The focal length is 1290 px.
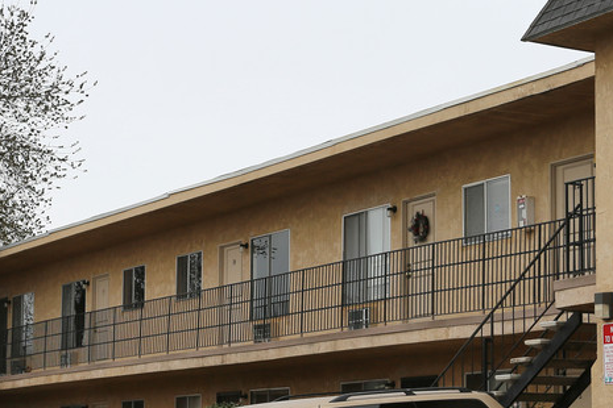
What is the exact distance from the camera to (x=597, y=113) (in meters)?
15.4

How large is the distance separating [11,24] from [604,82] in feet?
77.1

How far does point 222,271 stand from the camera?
2709 centimetres

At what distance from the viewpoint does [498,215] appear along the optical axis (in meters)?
19.9

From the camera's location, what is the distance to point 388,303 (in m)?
21.6

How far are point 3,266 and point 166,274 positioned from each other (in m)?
8.19

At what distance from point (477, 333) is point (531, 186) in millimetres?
3129

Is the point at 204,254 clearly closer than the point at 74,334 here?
Yes

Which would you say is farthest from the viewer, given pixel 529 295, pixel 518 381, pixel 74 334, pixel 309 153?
pixel 74 334

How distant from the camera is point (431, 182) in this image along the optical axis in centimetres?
2147

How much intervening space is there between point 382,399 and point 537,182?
831 centimetres

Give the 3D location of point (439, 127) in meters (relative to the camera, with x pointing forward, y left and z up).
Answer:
(19.58, -2.01, 1.16)

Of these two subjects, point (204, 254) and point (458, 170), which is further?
point (204, 254)

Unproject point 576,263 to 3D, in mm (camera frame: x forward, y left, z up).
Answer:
(17360, -3645, -811)

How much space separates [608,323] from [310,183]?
393 inches

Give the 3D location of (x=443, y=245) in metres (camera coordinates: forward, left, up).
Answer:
(20.83, -2.22, -0.67)

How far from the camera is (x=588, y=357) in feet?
55.6

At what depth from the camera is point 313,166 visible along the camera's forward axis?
22424 millimetres

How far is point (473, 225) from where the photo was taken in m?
20.5

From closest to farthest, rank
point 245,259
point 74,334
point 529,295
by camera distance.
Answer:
point 529,295 < point 245,259 < point 74,334

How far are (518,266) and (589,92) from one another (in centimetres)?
301

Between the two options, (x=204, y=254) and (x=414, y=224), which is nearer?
(x=414, y=224)

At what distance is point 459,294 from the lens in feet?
65.6
